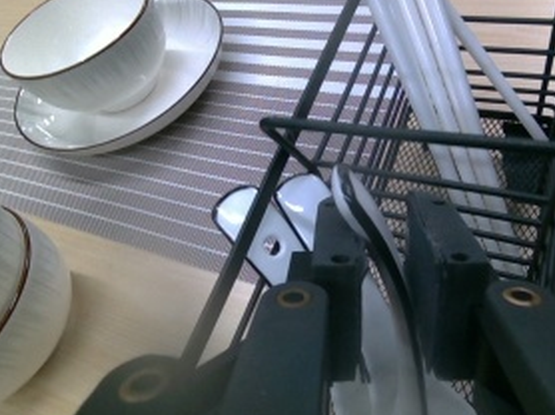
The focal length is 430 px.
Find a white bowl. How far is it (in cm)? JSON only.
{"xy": [86, 78], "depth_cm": 28.8}
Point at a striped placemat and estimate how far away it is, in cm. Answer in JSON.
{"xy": [136, 196], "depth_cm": 30.8}
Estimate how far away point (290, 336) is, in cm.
6.1
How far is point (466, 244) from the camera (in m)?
0.080
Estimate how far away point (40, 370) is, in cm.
25.1
